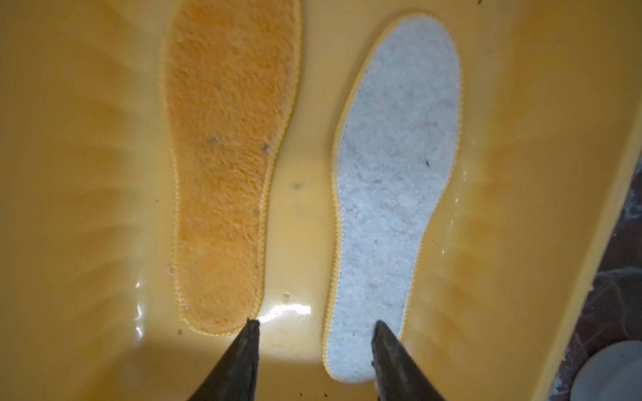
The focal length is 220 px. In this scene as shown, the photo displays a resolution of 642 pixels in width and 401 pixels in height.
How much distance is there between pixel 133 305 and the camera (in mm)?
154

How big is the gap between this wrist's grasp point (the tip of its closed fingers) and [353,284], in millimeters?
67

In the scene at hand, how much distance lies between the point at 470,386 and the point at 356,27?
0.212 meters

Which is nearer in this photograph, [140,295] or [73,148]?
[73,148]

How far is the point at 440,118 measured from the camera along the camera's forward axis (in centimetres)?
14.4

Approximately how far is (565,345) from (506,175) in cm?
8.1

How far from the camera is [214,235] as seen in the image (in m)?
0.144

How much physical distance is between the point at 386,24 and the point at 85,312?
0.237 m

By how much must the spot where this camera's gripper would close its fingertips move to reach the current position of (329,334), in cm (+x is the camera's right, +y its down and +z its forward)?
(1.1, 3.9, 6.8)

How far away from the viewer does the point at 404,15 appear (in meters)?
0.137

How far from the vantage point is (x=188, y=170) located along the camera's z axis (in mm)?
137

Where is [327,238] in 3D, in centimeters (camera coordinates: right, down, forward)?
(1.0, 2.4, 15.9)

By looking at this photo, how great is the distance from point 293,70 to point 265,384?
21.1cm

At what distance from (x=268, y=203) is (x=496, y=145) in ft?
0.489

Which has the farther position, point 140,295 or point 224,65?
point 140,295

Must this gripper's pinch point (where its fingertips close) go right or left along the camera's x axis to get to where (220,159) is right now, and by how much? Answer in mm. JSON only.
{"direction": "left", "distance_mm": 57}

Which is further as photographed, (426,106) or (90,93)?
(426,106)

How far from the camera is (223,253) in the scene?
14.7 cm

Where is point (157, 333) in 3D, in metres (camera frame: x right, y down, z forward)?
(-0.112, 0.089, 0.163)

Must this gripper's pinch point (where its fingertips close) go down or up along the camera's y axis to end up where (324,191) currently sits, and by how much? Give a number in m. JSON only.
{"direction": "up", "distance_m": 0.057}

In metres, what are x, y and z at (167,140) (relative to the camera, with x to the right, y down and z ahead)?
(-0.090, -0.035, 0.139)

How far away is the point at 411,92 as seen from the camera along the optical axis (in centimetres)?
14.1

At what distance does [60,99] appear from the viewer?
0.100 metres

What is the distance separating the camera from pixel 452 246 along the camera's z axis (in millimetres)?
161

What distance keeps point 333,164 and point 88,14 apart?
13.7 centimetres
